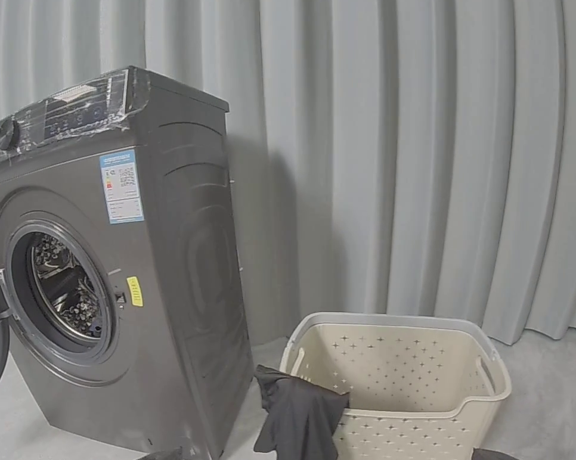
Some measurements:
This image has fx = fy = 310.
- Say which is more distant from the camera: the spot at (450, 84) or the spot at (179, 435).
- the spot at (450, 84)
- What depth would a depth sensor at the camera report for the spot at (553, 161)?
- around 32.2 inches
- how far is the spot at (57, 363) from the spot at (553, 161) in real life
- around 61.6 inches
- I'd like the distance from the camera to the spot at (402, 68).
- around 35.3 inches
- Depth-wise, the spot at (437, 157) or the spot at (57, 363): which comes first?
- the spot at (57, 363)
